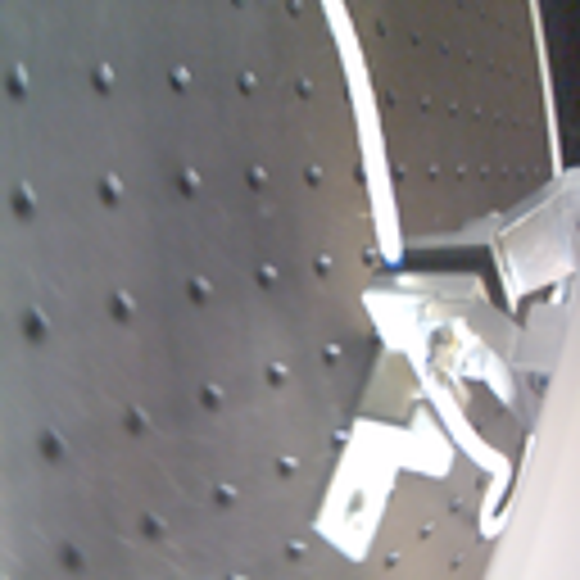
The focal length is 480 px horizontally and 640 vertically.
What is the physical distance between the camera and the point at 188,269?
141 mm

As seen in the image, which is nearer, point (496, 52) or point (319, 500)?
point (319, 500)

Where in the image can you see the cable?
(364, 124)

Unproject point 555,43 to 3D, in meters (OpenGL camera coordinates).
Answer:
(0.265, 0.186, -0.408)

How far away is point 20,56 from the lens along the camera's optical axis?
0.111 meters

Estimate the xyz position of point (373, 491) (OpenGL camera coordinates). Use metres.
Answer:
(0.034, -0.059, -0.182)

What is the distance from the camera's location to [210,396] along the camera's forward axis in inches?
5.69

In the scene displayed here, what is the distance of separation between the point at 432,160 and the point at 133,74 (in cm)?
14.1

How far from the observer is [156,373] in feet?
0.440

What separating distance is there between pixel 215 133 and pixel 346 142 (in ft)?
0.187

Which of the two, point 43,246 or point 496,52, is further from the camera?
point 496,52

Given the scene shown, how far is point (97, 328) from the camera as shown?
12.4 centimetres

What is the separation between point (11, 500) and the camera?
108mm

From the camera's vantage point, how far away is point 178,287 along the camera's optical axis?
139 mm

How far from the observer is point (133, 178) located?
0.430ft

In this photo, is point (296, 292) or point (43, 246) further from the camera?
point (296, 292)

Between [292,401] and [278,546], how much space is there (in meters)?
0.038

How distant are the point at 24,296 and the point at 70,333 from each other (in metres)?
0.014
